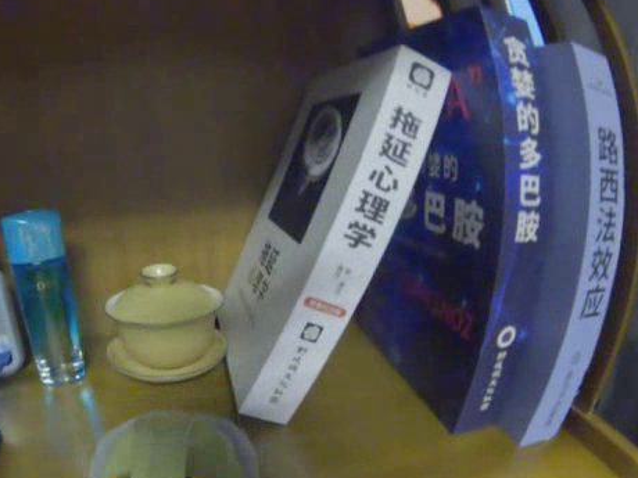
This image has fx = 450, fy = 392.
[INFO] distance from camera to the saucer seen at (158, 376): 26.8 centimeters.
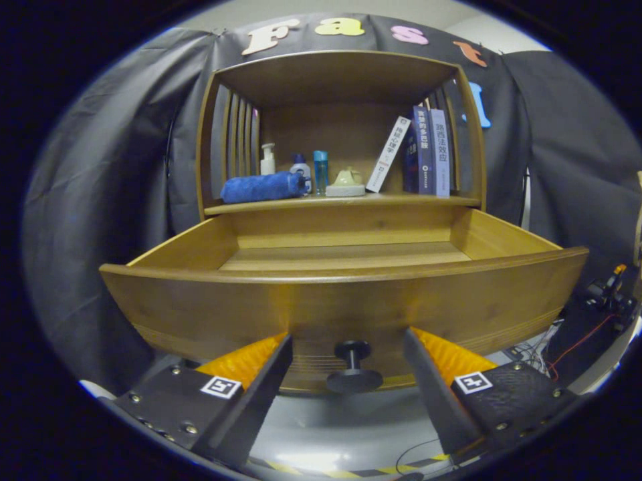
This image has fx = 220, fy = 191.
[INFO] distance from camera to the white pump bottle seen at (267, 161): 58.9 centimeters.
